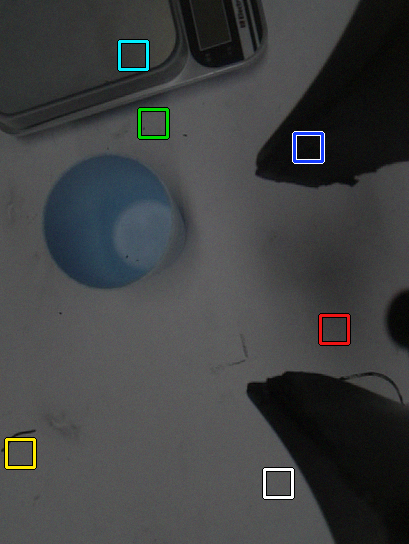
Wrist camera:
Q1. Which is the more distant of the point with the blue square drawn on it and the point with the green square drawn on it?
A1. the point with the green square drawn on it

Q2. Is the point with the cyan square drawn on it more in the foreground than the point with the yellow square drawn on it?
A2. yes

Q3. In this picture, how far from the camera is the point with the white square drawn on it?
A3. 11.4 inches

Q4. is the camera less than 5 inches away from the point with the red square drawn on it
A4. no

